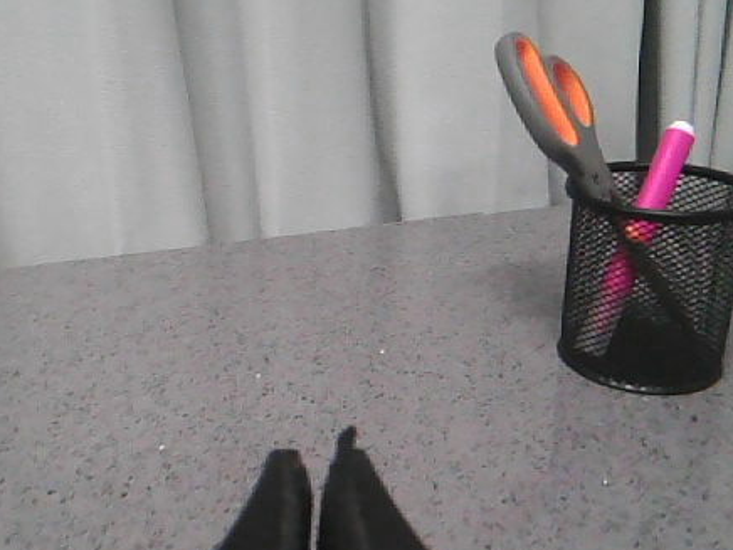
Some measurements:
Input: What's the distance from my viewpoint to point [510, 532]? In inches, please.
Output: 12.8 in
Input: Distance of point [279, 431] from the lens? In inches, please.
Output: 15.2 in
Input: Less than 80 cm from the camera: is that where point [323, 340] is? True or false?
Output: True
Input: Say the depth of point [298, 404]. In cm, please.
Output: 40.9 cm
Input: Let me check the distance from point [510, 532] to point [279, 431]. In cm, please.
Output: 11.7 cm
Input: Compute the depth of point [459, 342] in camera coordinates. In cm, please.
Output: 47.1 cm
